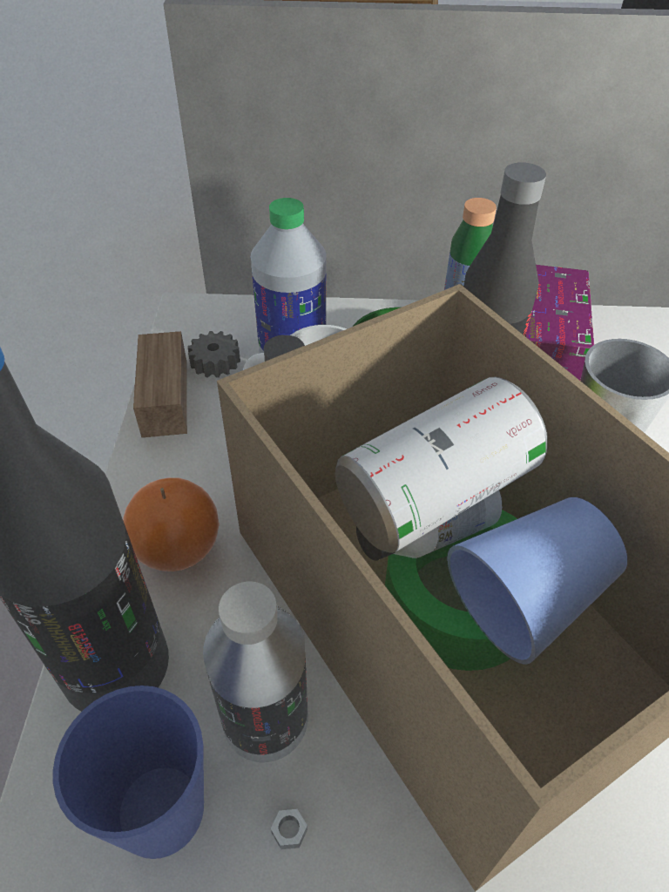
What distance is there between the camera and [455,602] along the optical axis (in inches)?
21.45

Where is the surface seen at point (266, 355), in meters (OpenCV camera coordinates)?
(-0.048, -0.064, 0.513)

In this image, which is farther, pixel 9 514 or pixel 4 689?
pixel 4 689

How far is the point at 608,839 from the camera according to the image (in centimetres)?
44.1

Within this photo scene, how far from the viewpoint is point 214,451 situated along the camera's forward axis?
64.7 cm

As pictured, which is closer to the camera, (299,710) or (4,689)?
(299,710)

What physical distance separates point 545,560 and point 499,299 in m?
0.239

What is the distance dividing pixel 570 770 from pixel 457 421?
0.654 feet

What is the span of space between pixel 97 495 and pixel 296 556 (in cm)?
14.6

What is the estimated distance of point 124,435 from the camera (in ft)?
2.162

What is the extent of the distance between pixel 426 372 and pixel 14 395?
34.1 centimetres

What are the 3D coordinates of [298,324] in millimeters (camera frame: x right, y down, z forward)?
(-34, -114, 676)

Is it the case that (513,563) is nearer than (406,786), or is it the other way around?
(513,563)

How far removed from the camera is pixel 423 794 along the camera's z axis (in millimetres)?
433

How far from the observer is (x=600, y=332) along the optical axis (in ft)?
2.510

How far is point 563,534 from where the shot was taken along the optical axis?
0.432m

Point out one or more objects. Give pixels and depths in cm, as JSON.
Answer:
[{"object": "bottle", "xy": [257, 673], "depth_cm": 38.5}, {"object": "gear", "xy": [213, 354], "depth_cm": 70.8}]

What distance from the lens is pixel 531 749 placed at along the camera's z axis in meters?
0.473
